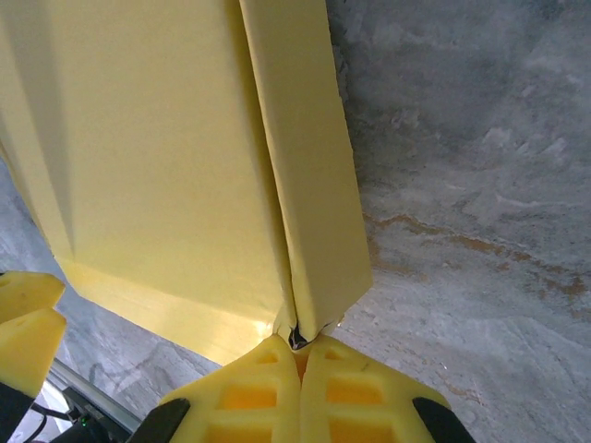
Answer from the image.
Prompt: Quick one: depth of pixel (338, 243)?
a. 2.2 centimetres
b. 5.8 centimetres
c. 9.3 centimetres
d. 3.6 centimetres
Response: c

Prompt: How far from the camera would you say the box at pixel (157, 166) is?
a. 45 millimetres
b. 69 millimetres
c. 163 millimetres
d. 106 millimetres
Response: d

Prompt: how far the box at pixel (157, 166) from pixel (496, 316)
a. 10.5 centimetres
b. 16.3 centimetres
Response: a

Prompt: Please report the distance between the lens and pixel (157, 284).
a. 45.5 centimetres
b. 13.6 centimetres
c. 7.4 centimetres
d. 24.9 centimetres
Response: b

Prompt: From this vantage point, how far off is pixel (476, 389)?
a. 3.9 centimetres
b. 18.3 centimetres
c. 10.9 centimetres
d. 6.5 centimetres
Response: c

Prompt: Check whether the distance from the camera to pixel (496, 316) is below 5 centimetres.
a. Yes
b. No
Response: b

